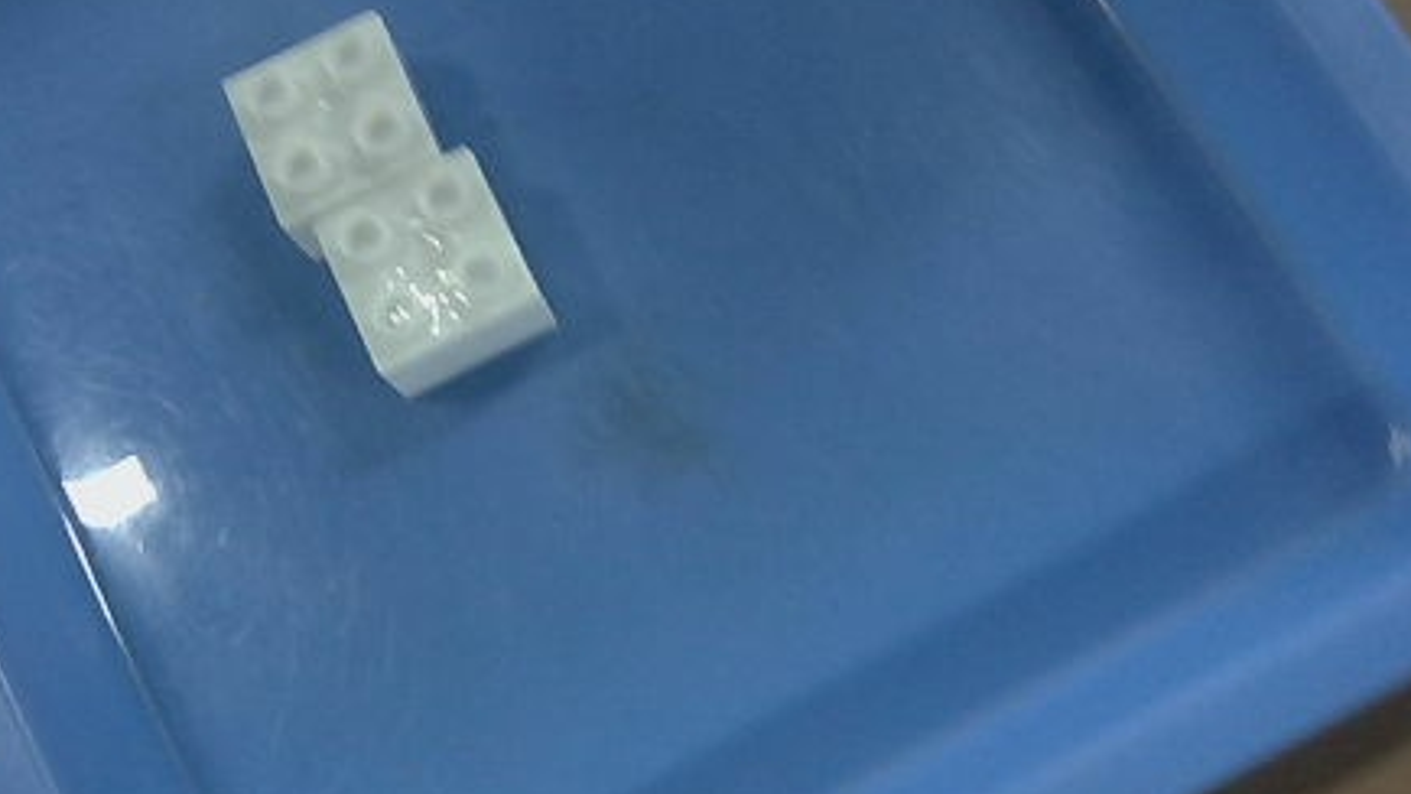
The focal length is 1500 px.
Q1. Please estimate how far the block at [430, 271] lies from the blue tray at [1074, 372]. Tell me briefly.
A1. Somewhere around 4.6 in.

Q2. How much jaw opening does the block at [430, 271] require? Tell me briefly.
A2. roughly 1.3 in

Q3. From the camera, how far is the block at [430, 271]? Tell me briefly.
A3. 10.5 in, roughly.

